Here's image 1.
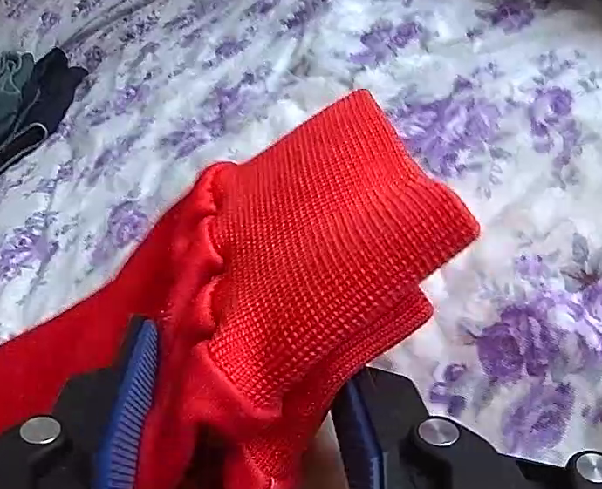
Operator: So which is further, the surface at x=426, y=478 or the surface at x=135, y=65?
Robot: The surface at x=135, y=65
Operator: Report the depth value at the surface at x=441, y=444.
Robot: About 7.7 cm
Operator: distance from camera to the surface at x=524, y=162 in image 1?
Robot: About 14.9 cm
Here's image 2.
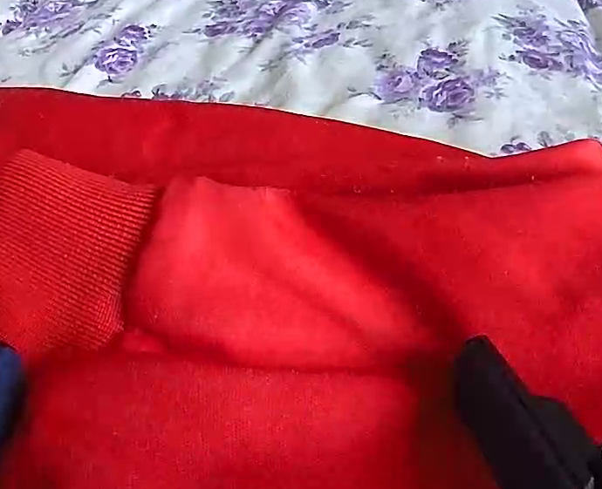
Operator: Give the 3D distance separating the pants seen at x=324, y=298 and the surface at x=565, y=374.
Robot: About 5.9 cm
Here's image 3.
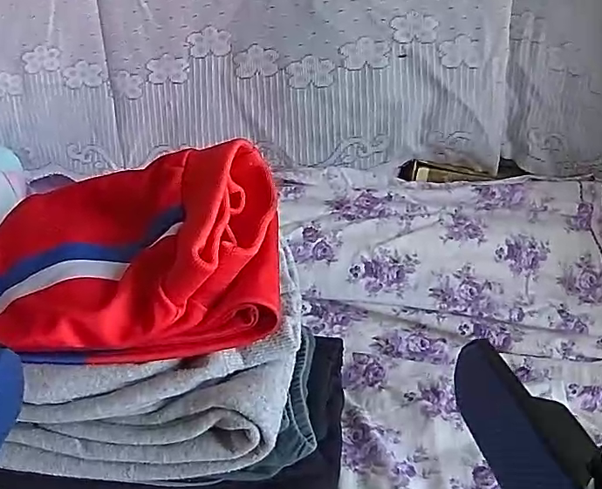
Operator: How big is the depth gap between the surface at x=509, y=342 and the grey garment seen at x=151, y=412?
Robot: About 19.8 cm
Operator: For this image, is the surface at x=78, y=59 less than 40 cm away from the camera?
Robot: No
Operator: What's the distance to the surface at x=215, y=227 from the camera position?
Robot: About 28.3 cm
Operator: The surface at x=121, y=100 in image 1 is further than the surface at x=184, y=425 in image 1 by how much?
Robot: About 32.1 cm
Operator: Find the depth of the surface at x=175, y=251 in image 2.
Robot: About 11.7 cm
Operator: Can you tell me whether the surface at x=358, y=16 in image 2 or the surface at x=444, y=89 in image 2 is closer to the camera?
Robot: The surface at x=444, y=89 in image 2
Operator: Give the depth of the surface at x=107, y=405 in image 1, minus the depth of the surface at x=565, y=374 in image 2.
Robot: -2.7 cm
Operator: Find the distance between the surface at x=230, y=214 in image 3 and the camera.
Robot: About 29.4 cm
